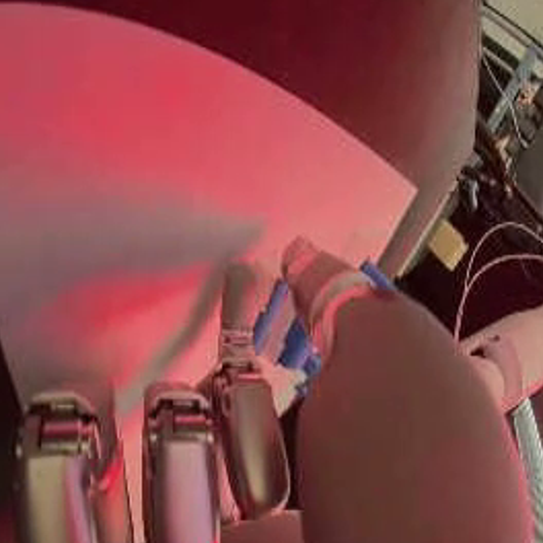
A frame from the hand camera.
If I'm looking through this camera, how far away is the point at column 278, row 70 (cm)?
The camera depth at the point at column 278, row 70 is 9.0 cm.
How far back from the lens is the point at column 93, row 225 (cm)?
As far as I can tell, the point at column 93, row 225 is 6.8 cm from the camera.
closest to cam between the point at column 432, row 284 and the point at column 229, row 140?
Of the point at column 432, row 284 and the point at column 229, row 140, the one in front from the camera's view is the point at column 229, row 140.
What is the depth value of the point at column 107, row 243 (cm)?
The distance from the camera to the point at column 107, row 243 comes out to 7.4 cm.
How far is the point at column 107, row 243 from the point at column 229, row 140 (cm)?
Measured point to point, the point at column 107, row 243 and the point at column 229, row 140 are 4.6 cm apart.
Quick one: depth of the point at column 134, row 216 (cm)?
The point at column 134, row 216 sits 7.7 cm from the camera.
